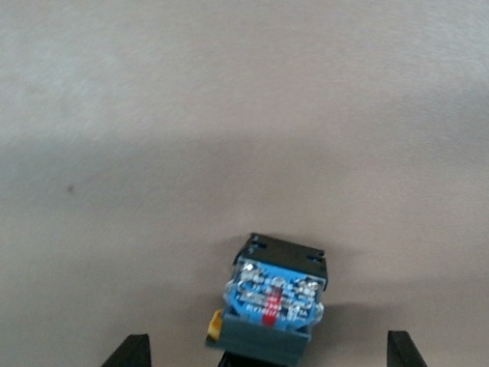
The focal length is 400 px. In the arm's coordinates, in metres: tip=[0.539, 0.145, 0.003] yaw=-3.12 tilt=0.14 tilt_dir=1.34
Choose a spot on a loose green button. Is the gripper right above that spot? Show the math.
Loose green button: at (266, 336)
Going straight down, the gripper lands at: (271, 341)
Error right in the picture ≈ 0.000 m
Error up in the picture ≈ 0.012 m
Picture right, in the arm's axes = (cos(yaw), sin(yaw)) = (cos(-3.12), sin(-3.12)) = (-1.000, -0.022)
Picture up, in the arm's axes = (-sin(yaw), cos(yaw)) = (0.022, -1.000)
Move = error right * picture right + error up * picture up = 0.000 * (-1.000, -0.022) + 0.012 * (0.022, -1.000) = (0.000, -0.012) m
Goal = tip + move = (0.539, 0.145) + (0.000, -0.012) = (0.539, 0.133) m
Length of the move = sqrt(0.000^2 + (-0.012)^2) = 0.012 m
Lined up (within 0.02 m)? 0.012 < 0.02, so yes
